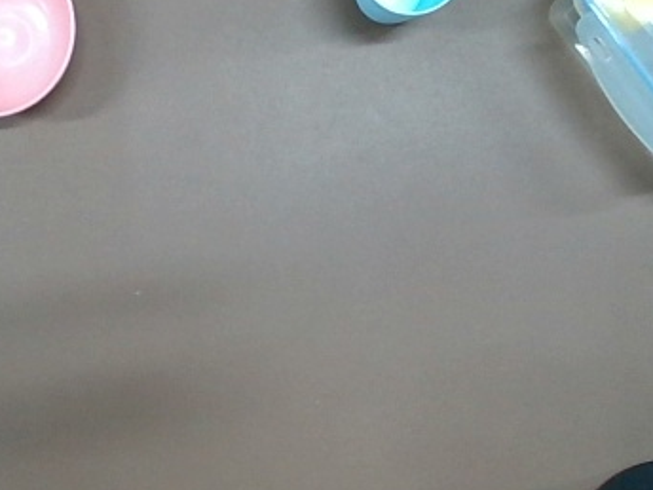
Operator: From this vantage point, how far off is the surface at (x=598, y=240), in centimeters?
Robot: Approximately 64 centimeters.
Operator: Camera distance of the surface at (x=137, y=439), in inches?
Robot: It's about 24 inches away.
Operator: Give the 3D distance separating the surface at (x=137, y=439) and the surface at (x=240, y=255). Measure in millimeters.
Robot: I'd say 181 millimeters.
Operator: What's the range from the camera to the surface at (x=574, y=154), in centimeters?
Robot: Somewhere near 63 centimeters.
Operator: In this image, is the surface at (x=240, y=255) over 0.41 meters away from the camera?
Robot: Yes.
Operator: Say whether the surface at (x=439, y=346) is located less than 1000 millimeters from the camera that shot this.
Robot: Yes.
